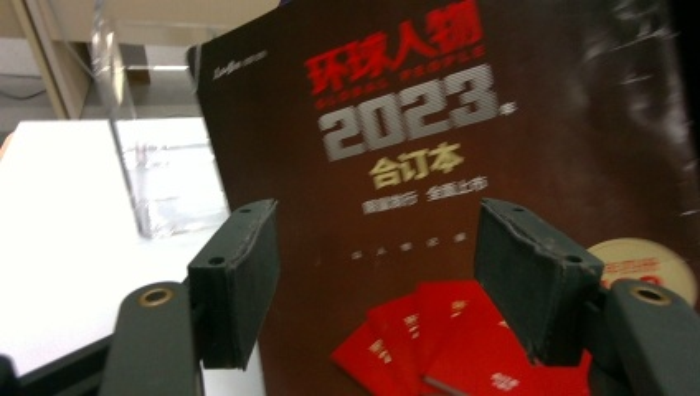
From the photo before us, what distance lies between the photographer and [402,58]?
0.520 ft

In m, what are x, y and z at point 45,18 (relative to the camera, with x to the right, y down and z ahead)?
(-1.030, -0.611, 1.210)

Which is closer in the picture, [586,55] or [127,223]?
[586,55]

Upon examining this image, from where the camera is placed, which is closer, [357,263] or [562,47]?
[562,47]

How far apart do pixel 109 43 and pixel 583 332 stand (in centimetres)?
31.6

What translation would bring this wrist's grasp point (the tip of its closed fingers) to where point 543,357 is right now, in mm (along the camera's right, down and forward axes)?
(29, 26, -40)

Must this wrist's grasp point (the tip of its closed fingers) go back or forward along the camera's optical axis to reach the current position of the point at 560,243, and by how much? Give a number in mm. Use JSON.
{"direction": "back", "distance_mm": 37}

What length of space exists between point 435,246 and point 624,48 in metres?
0.109

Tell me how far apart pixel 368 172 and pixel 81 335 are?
210 millimetres

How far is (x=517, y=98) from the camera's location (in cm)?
15.0

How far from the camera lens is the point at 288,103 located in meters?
0.174

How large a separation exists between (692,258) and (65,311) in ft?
1.116

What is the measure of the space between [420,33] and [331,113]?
0.172 feet

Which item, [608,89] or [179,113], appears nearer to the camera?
[608,89]

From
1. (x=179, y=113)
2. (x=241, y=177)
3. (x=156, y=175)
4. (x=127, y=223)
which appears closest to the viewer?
(x=241, y=177)

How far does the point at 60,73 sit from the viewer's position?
4.375 ft

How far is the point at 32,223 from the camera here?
0.916ft

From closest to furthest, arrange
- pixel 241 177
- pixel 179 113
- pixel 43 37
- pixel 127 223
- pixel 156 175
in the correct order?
pixel 241 177, pixel 127 223, pixel 156 175, pixel 43 37, pixel 179 113

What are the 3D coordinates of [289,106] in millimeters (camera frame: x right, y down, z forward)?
(-28, -45, 174)

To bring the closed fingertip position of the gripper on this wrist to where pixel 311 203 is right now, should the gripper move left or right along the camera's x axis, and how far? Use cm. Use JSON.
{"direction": "left", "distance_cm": 2.9}

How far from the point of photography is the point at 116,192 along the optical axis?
32.0 centimetres

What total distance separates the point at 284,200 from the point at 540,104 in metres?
0.124

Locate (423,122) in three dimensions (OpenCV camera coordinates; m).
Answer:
(0.034, -0.034, 0.161)

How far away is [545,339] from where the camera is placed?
71mm

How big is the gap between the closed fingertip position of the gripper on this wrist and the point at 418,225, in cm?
6.0

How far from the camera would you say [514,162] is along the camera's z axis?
0.154 meters

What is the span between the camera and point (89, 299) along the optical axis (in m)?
0.241
